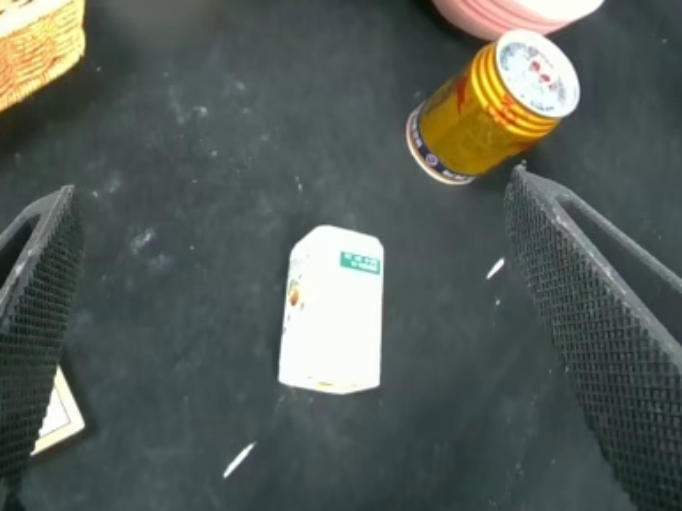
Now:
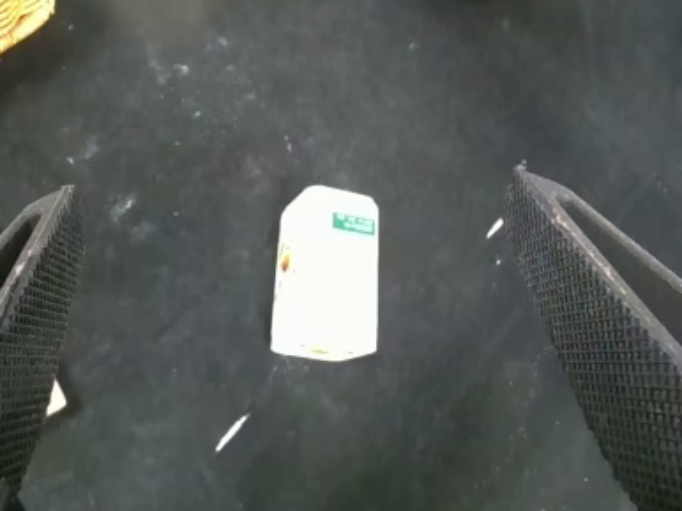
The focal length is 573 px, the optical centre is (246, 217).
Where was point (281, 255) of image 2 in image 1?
[291, 290]
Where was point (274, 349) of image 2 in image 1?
[281, 380]
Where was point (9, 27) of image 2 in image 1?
[43, 68]
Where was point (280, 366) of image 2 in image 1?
[286, 397]
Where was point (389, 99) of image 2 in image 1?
[395, 144]
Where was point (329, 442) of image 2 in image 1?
[332, 473]
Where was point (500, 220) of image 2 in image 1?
[500, 262]
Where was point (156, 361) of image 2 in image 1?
[169, 388]
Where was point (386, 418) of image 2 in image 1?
[387, 451]
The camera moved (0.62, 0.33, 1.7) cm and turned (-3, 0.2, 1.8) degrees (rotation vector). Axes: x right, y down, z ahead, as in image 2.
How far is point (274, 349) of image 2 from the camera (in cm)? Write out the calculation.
In image 1: (281, 380)
Lens distortion: small
With the camera's turn undone = (281, 380) rotated by (3, -0.2, -1.8) degrees = (283, 347)
Disparity in x = 283 - 274 = 9 px, too small to triangulate
Depth by eye ≈ 29.3 cm
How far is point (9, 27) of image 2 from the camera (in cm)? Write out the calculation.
In image 1: (43, 68)
Lens distortion: small
With the camera's turn undone = (43, 68) rotated by (3, -0.2, -1.8) degrees = (33, 42)
Disparity in x = 33 - 9 = 24 px
Pixels from centre = 33 - 246 = -213 px
Depth = (focal length × move right - pixels from centre × move ahead) / disparity = (573 × 0.62 - (-213) × 1.7) / 24 = (355.26 - (-362.1)) / 24 = 717.36 / 24 = 29.9 cm
